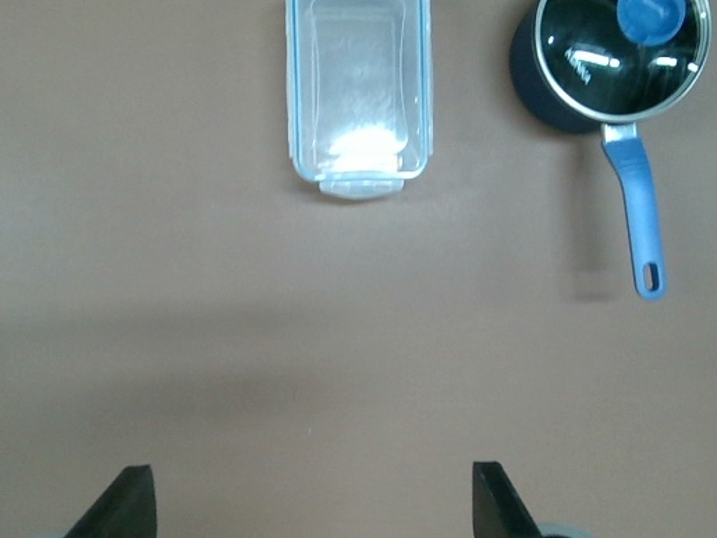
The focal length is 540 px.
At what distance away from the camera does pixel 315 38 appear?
1.756ft

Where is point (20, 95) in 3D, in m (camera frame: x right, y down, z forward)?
(-0.366, -0.188, 0.575)

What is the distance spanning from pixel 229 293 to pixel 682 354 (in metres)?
0.531

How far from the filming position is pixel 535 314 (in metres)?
0.620

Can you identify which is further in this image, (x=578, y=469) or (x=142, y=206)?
(x=578, y=469)

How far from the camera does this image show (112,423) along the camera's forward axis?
59.9cm

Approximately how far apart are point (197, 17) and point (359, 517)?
590 mm

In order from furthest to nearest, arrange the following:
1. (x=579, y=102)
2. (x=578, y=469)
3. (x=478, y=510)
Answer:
(x=578, y=469) → (x=579, y=102) → (x=478, y=510)

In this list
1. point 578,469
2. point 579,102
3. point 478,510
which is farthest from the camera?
point 578,469

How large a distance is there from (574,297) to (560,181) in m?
0.133

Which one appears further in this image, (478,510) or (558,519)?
(558,519)

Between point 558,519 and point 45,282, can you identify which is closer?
point 45,282

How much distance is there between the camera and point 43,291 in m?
0.587

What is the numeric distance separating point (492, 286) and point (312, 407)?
24.6 centimetres

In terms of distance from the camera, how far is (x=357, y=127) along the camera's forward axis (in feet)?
1.772

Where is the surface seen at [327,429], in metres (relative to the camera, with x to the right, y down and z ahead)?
(-0.035, 0.184, 0.612)

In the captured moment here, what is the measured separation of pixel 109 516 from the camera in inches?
4.73

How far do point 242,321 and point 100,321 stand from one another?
15.8 cm

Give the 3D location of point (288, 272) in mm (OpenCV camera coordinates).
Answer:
(-78, 4, 601)

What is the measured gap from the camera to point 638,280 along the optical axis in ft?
1.758

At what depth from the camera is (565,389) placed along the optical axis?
62.6cm

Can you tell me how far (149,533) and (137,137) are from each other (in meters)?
0.521

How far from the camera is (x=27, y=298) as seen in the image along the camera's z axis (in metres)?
0.586
